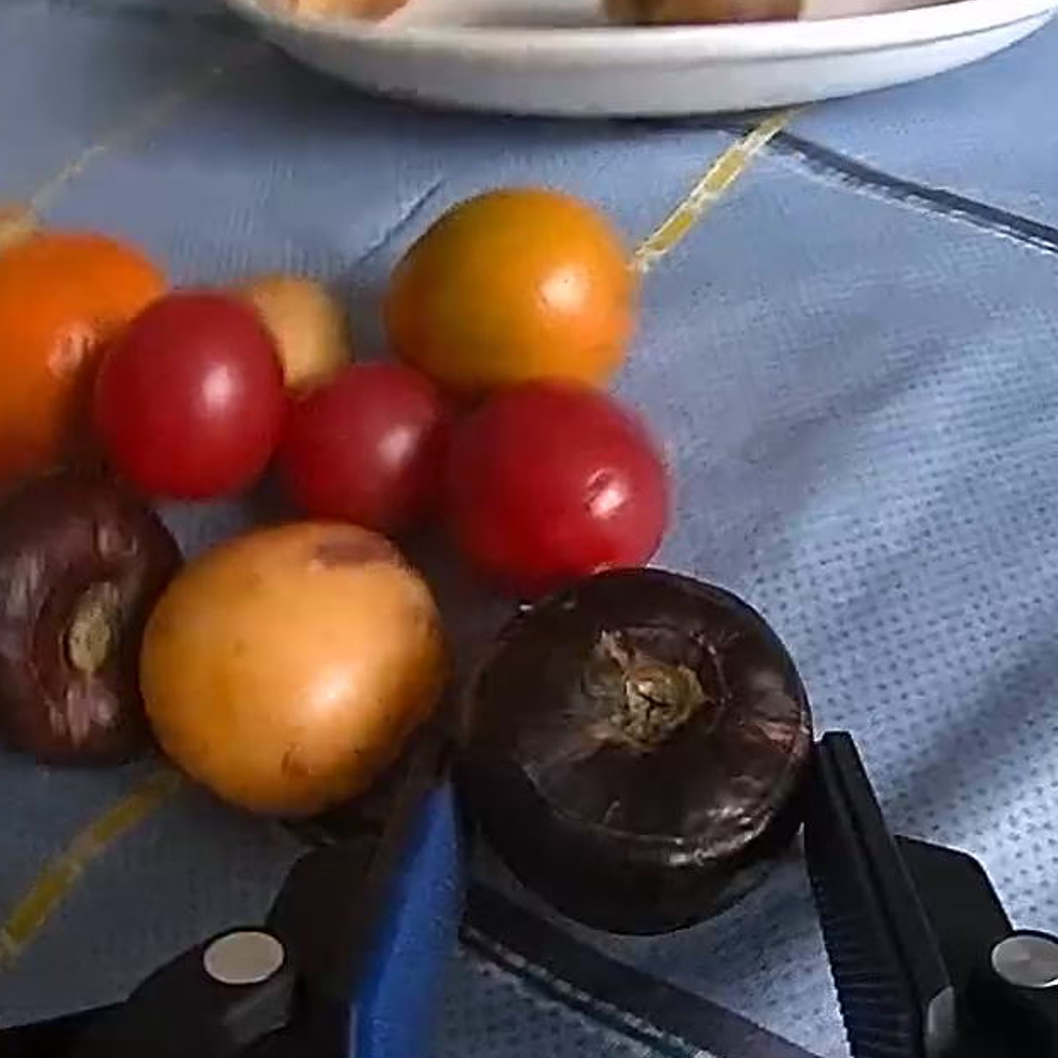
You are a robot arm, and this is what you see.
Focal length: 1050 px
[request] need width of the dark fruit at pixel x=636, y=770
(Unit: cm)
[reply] 3.7
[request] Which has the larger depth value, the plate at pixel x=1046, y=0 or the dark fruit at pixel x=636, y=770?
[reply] plate
